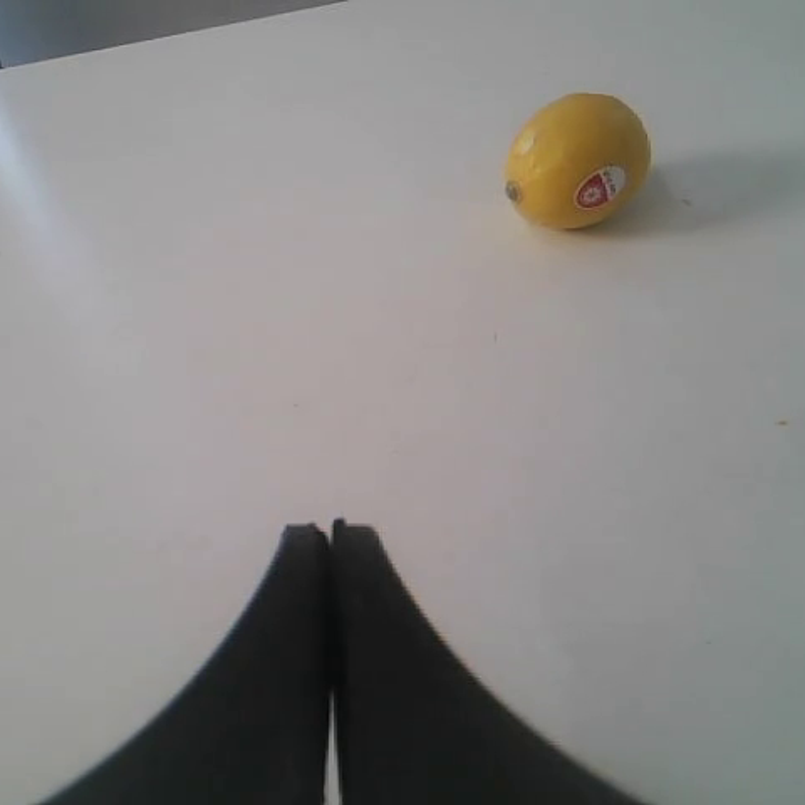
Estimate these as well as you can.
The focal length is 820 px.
Please state the horizontal and vertical adjustment that aligns the gripper's axis with the lemon. In centimetres, please.
10.6 cm to the right, 3.2 cm up
What distance along the pointing axis separates the jaws from the lemon (centimetres)?
About 25.1 cm
